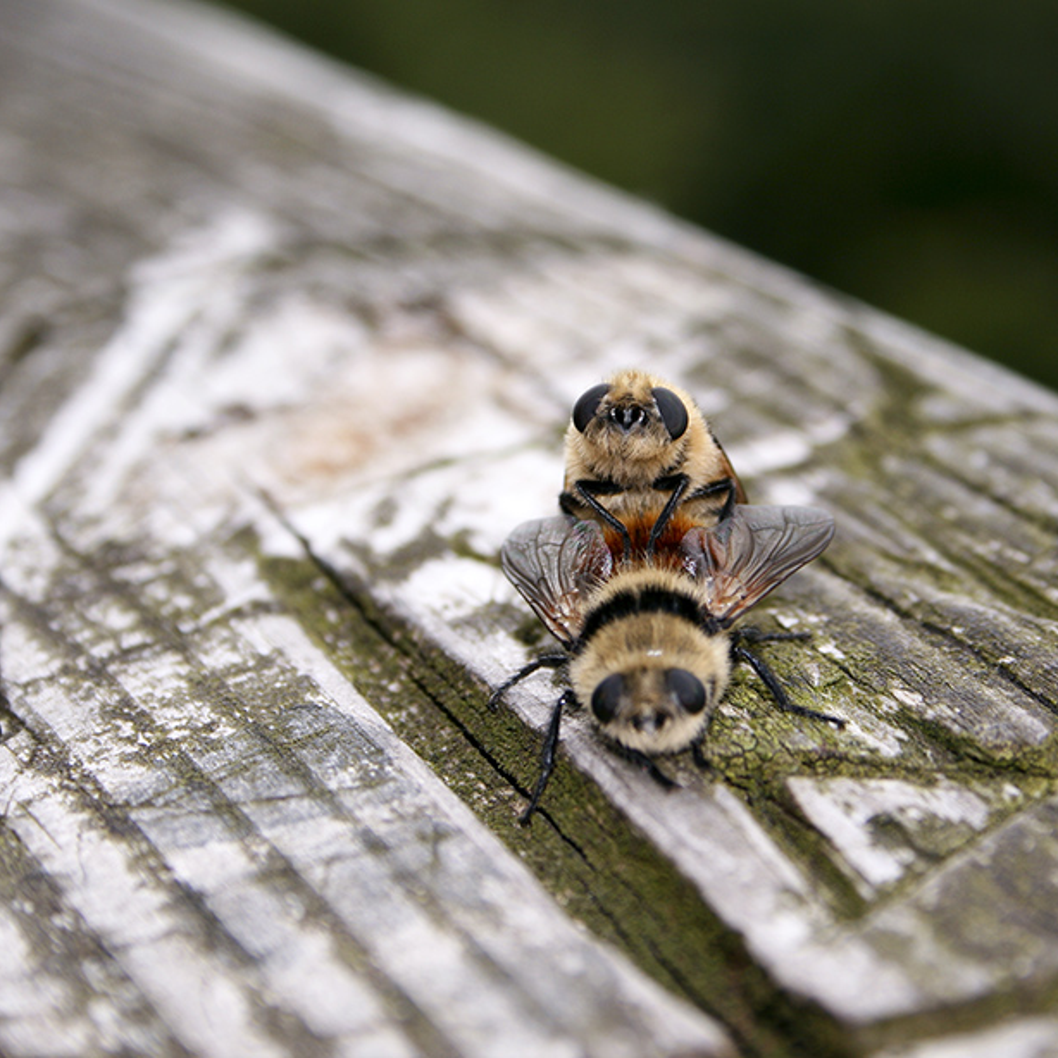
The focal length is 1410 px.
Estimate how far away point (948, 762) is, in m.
0.047
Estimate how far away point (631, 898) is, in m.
0.044
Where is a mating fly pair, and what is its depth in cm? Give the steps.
Position in the image: (652, 574)
Edge pixels: (648, 771), (662, 381)
Size in pixels = sqrt((662 - 648)^2 + (771 - 381)^2) = 390 px
Actual size: about 1.6 cm
Depth = focal length * actual size / size in pixels = 1410 * 1.6 / 390 = 5.8 cm
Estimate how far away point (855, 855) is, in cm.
4.3
